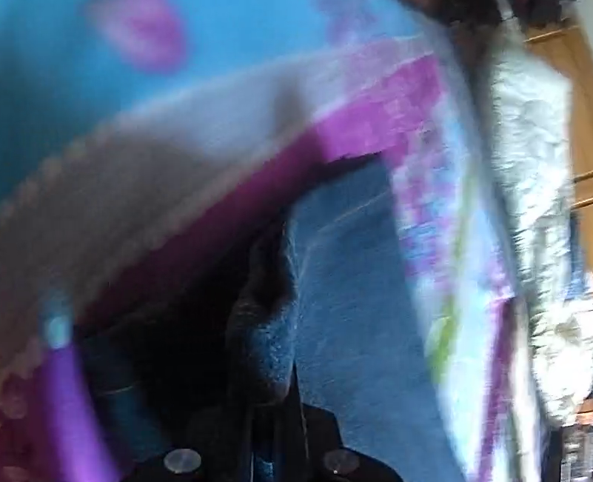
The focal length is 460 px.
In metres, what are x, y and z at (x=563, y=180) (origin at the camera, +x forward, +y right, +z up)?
(1.392, 0.937, 0.220)

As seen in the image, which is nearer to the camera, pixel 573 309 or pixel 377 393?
pixel 377 393

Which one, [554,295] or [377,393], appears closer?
[377,393]

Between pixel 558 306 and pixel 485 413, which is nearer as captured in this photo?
pixel 485 413

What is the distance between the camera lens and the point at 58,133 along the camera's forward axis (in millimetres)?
121

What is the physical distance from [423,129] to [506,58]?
98.1 cm

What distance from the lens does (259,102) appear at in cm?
21.2

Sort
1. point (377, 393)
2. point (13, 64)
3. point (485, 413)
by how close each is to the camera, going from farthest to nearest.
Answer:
point (485, 413) > point (377, 393) > point (13, 64)

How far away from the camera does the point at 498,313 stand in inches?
28.67

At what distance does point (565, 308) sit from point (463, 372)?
4.305ft

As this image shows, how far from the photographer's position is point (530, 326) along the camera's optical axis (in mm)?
1304

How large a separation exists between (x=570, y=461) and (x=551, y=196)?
1.192 m

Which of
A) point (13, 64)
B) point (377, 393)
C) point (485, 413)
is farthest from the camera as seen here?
point (485, 413)

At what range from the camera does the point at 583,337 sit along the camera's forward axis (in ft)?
5.123

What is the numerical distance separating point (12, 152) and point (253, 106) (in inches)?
4.73

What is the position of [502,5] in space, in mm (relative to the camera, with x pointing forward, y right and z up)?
(1242, 688, 772)

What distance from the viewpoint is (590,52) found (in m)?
1.480

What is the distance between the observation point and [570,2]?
1.314 metres

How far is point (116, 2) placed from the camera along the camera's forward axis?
0.144 m

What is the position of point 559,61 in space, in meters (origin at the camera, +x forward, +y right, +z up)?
(1.546, 1.093, 0.741)

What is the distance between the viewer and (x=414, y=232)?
1.304 feet

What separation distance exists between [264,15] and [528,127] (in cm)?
131.4

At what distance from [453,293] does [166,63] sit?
0.406m
